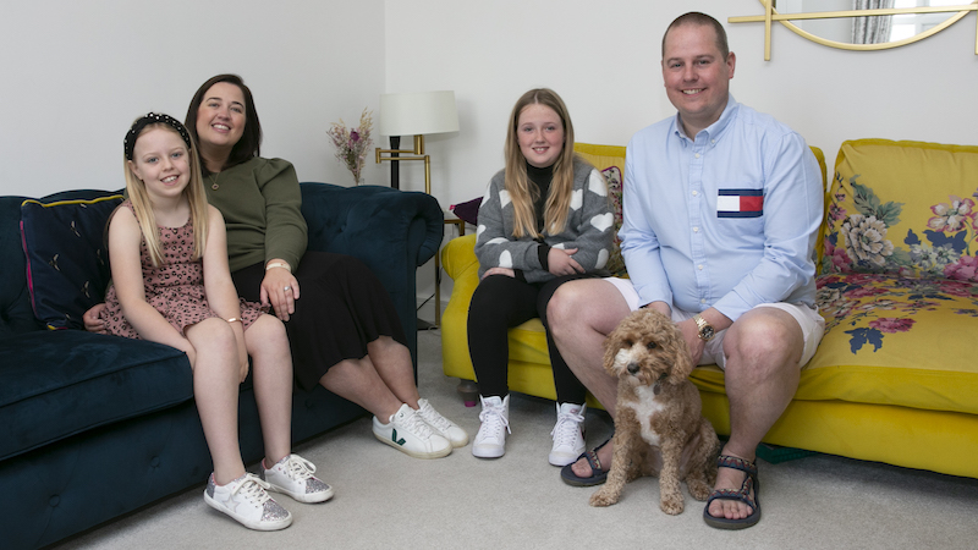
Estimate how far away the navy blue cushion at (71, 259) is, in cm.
193.8
